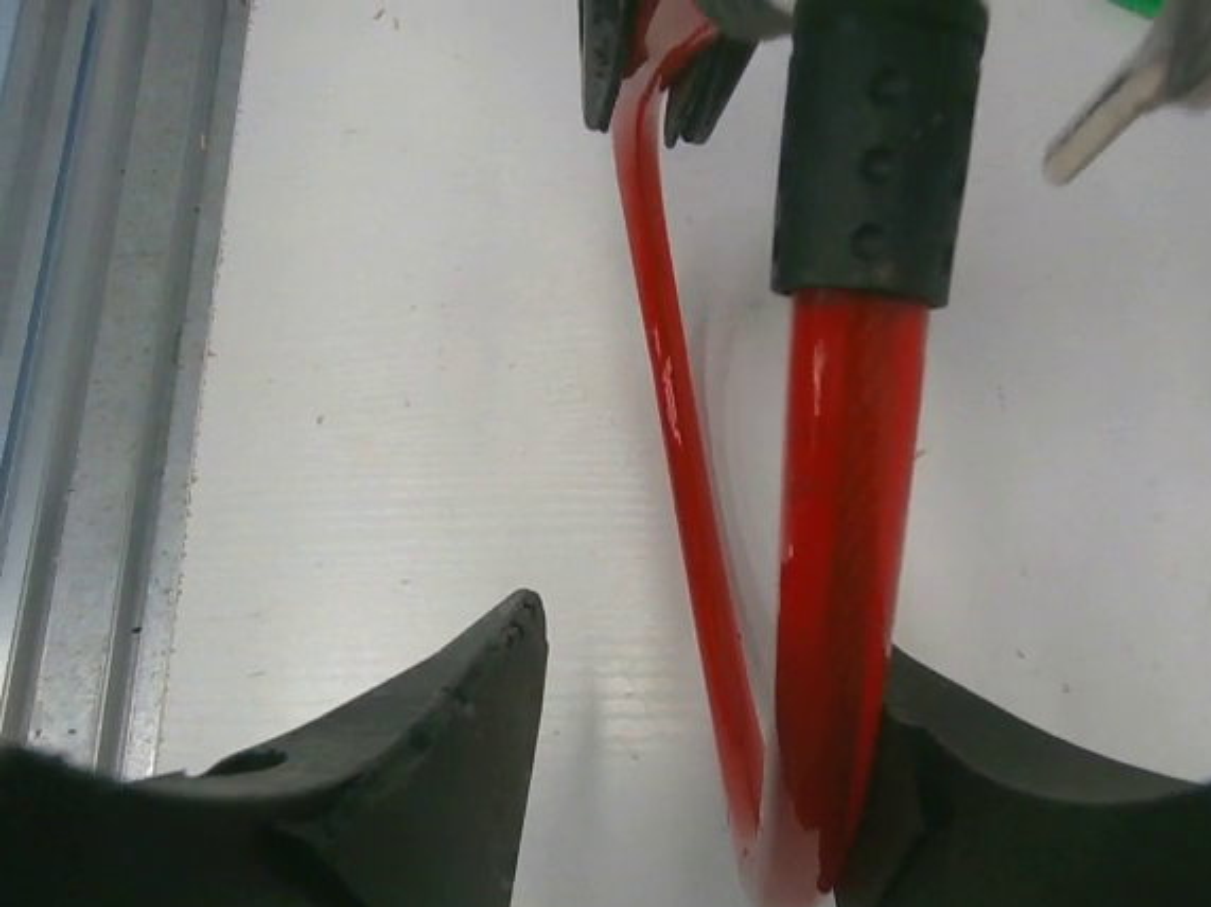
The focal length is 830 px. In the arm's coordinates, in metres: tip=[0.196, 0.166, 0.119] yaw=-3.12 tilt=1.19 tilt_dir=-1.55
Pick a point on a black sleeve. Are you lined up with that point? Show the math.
Black sleeve: at (874, 149)
Where the gripper would land, going straight down: (672, 679)
Offset right in the image ≈ 0.016 m
Offset up in the image ≈ 0.021 m
Image right, in the arm's axes = (cos(yaw), sin(yaw)) = (cos(-3.12), sin(-3.12)) = (-1.000, -0.022)
Image up, in the arm's axes = (-sin(yaw), cos(yaw)) = (0.022, -1.000)
Move = offset right × image right + offset up × image up = 0.016 × (-1.000, -0.022) + 0.021 × (0.022, -1.000) = (-0.016, -0.021) m
Target = tip + move = (0.196, 0.166) + (-0.016, -0.021) = (0.180, 0.145) m
Distance to move = √((-0.016)² + (-0.021)²) = 0.026 m
Lined up (within 0.02 m)? 0.026 ≥ 0.02, so no
